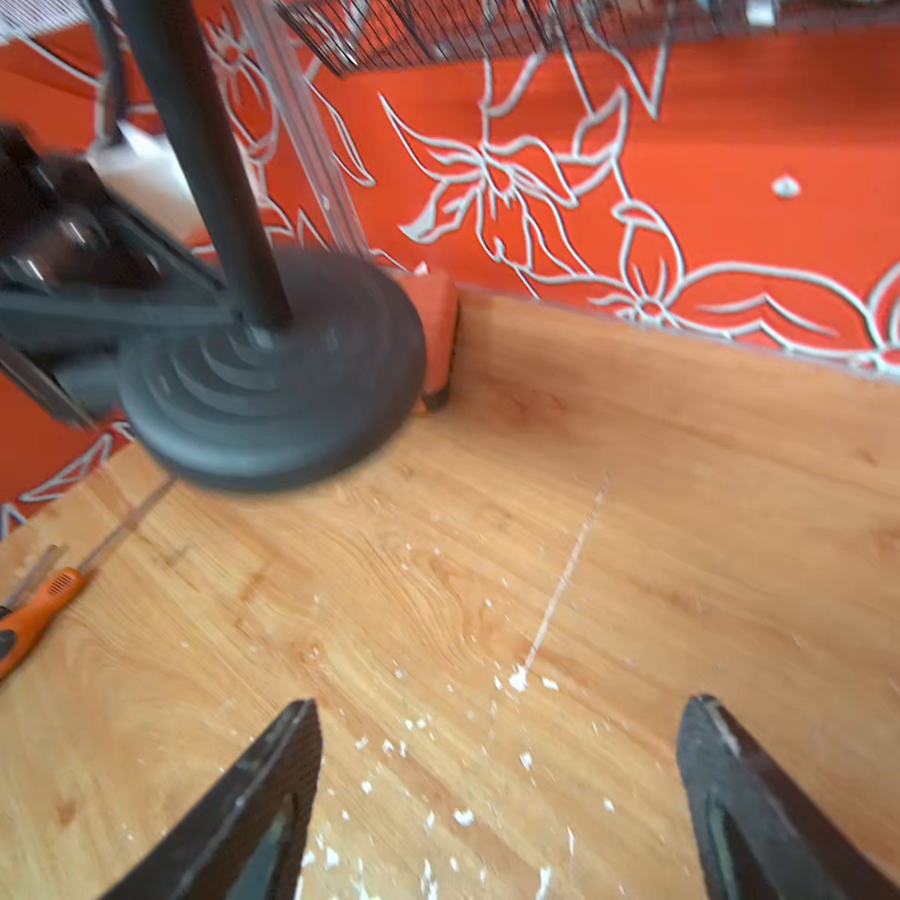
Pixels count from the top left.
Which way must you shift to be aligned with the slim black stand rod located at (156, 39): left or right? left
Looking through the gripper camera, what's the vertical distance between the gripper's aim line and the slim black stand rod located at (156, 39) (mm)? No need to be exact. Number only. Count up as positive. 114
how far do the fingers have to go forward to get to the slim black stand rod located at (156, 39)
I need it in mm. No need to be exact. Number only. 87
